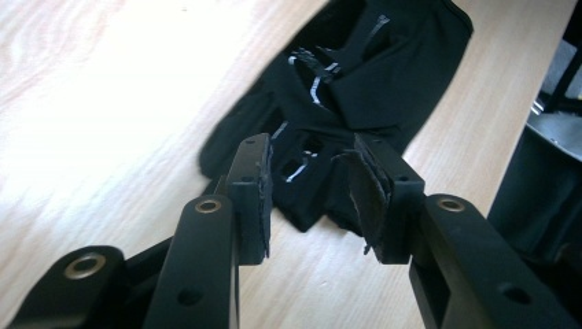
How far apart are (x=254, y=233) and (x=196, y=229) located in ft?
0.07

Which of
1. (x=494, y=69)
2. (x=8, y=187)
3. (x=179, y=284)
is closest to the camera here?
(x=179, y=284)

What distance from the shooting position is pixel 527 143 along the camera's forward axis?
0.821 feet

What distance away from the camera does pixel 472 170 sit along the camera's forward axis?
0.662ft

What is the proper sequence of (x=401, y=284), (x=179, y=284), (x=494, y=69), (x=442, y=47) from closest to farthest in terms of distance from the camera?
1. (x=179, y=284)
2. (x=401, y=284)
3. (x=442, y=47)
4. (x=494, y=69)

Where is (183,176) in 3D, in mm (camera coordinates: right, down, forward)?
(-58, 6, 160)

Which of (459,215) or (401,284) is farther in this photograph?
(401,284)

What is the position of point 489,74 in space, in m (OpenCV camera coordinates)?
(0.151, -0.069, 0.225)

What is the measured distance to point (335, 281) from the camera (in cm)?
16.5

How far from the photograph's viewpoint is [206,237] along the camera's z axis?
0.213 ft

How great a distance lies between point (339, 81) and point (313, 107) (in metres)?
0.02

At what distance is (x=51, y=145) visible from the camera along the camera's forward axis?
0.490 ft

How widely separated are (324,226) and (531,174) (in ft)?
0.60

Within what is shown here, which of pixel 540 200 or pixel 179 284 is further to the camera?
pixel 540 200

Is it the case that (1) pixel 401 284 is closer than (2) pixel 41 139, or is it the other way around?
(2) pixel 41 139

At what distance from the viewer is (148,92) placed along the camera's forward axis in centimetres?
16.6

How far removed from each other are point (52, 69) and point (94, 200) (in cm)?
7.5

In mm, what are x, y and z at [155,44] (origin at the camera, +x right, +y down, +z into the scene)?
(-79, -70, 173)

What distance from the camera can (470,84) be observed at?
0.717 feet

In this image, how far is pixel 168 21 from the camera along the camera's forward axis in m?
0.18

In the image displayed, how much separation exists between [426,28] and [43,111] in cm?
23.4

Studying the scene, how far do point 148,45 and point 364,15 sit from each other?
0.435 feet

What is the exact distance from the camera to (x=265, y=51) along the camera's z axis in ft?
0.61
